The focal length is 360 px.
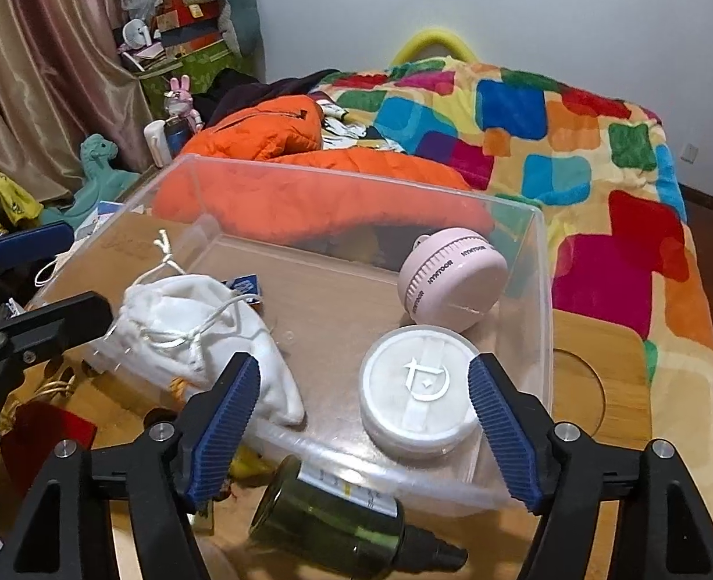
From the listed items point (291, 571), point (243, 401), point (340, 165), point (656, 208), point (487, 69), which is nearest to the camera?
point (243, 401)

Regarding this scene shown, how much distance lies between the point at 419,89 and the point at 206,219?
0.588 metres

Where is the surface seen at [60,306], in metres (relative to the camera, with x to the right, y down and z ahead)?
(-0.104, 0.007, 0.095)

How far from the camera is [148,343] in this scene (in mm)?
136

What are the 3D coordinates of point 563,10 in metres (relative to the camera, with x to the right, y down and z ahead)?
(0.819, -1.082, 0.910)

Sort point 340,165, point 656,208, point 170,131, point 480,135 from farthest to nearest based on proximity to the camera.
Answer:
point 170,131, point 480,135, point 656,208, point 340,165

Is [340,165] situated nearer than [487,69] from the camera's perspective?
Yes

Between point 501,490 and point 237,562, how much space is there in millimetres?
132

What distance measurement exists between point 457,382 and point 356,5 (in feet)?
5.438

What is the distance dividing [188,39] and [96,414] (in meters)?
1.716

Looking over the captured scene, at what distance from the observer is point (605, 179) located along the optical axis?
45.5 centimetres

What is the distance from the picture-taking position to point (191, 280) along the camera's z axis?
6.73 inches

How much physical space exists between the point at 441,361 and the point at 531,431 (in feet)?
0.316

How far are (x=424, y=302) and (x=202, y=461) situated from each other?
13.4 centimetres

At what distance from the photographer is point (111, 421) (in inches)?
7.08

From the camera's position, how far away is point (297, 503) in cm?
11.0

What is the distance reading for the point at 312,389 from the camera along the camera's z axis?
0.197 meters

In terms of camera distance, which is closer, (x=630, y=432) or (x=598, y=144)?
(x=630, y=432)

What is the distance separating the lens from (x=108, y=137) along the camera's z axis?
1.409 metres

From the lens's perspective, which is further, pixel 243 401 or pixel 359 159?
pixel 359 159

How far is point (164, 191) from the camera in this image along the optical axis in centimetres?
22.8

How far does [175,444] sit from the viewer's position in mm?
70

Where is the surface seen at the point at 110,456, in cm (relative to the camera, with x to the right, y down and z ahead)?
(-5.8, 4.0, 6.4)
